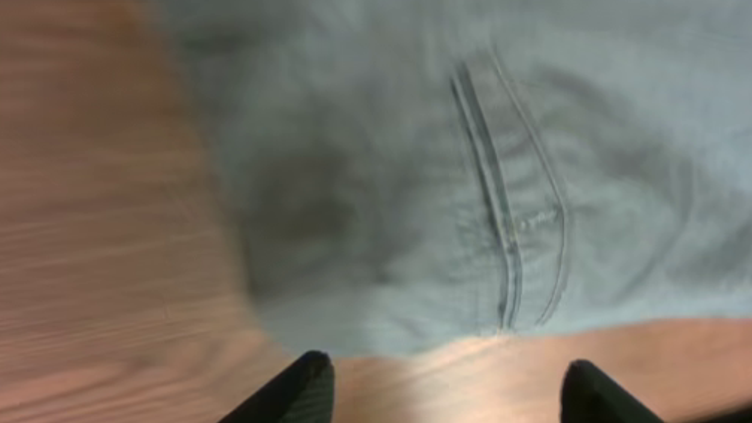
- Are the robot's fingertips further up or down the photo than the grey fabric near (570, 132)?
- down
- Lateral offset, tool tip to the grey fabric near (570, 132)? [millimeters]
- 55 millimeters right
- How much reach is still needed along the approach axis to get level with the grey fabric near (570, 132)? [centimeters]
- 14.3 centimeters
